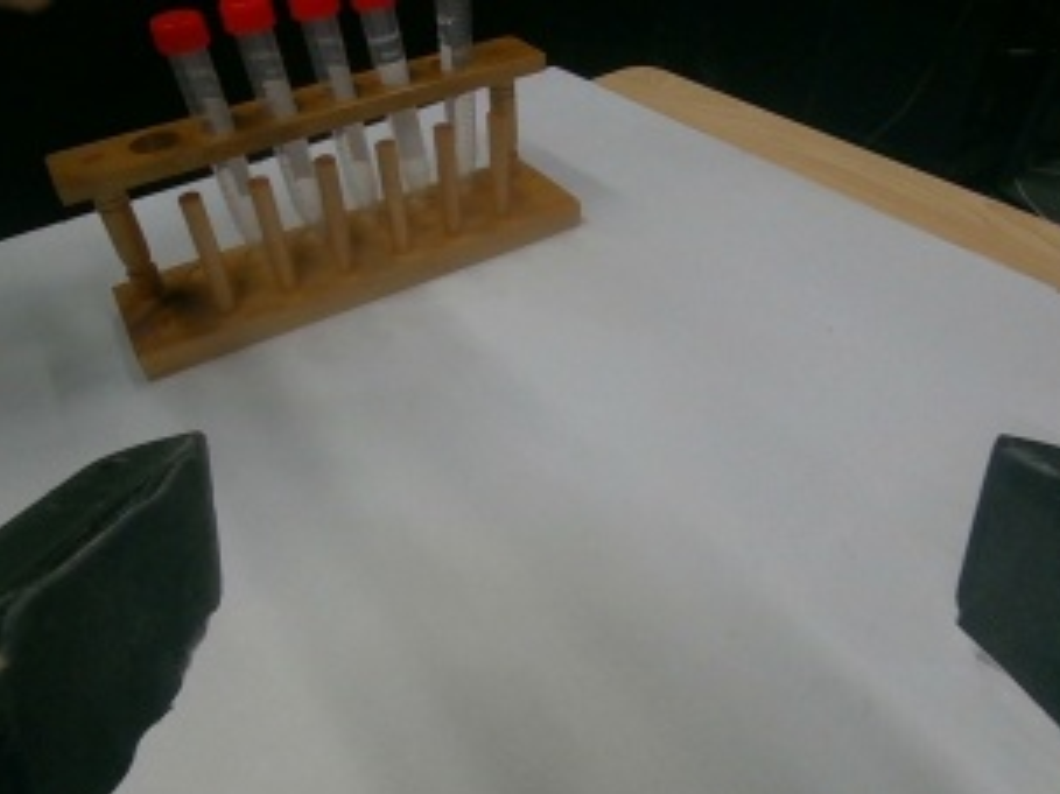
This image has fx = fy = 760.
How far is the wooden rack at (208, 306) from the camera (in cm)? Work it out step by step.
Actual size ~ 19.9 cm
Opposite edges: (124, 260), (516, 153)
Size in the image = sqrt((516 - 124)**2 + (260 - 153)**2) = 406 px
Depth = focal length * actual size / size in the image = 760 * 19.9 / 406 = 37.3 cm
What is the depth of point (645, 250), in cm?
40.9
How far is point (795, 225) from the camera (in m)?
0.417
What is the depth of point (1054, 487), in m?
0.073
